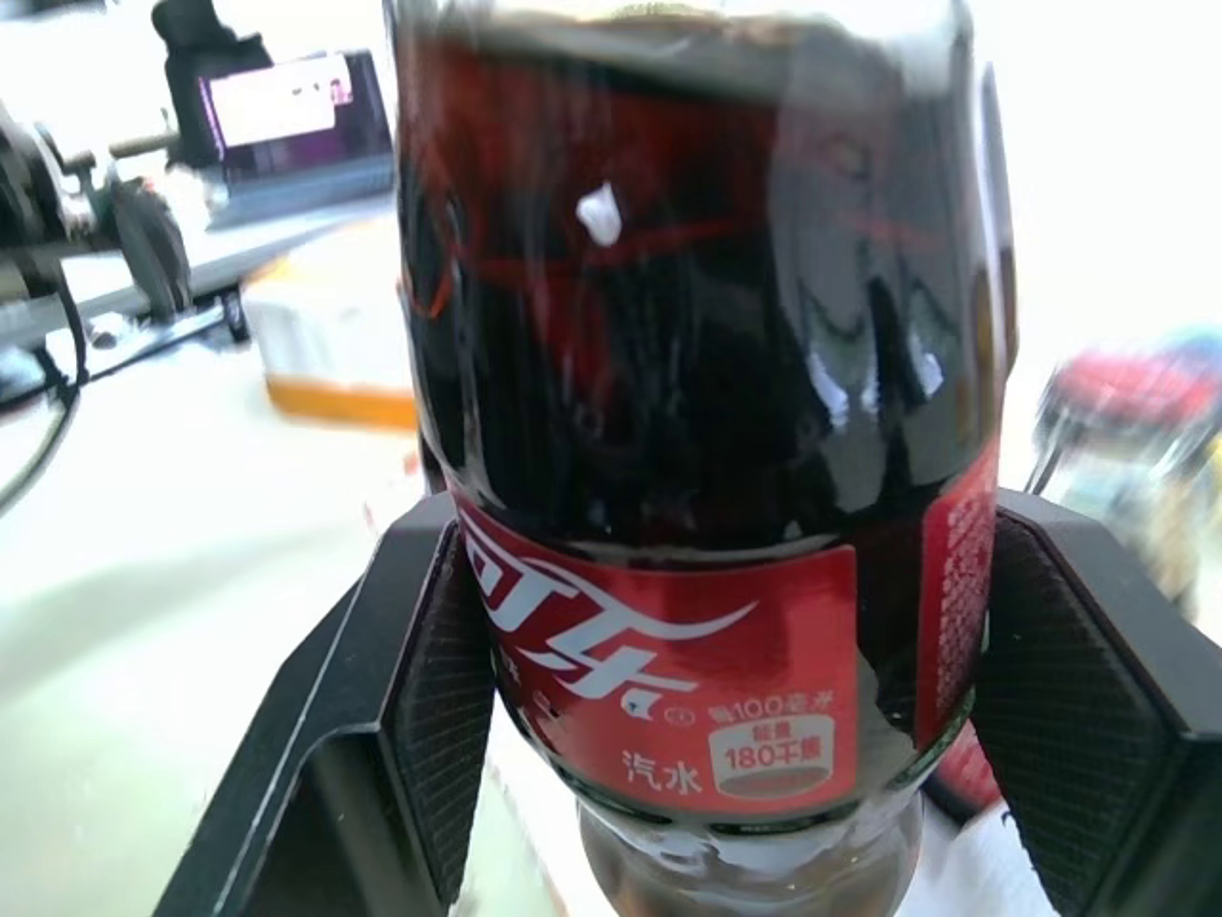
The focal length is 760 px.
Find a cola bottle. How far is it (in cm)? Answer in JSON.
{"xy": [707, 587], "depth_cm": 5.5}
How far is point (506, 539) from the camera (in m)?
0.061
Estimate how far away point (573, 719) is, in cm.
6.6
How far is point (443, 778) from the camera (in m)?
0.066
